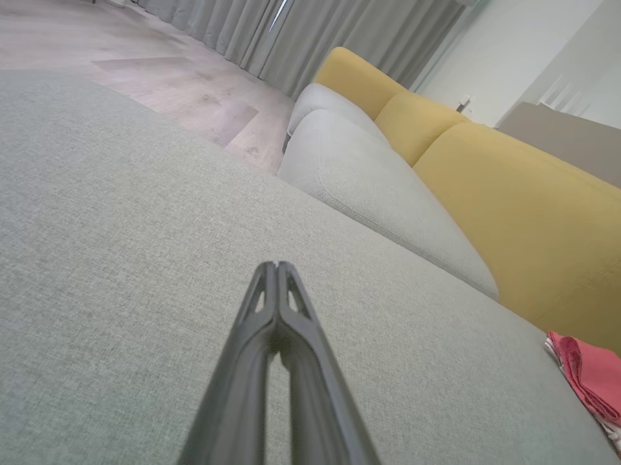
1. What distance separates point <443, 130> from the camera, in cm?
About 167.1 centimeters
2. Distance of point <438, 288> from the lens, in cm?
About 42.8 centimeters
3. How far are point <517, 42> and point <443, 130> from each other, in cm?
About 94.5 centimeters
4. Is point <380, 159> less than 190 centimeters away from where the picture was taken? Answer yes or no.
Yes
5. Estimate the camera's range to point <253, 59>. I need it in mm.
About 3300 millimeters
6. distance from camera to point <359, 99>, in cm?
About 266.3 centimeters
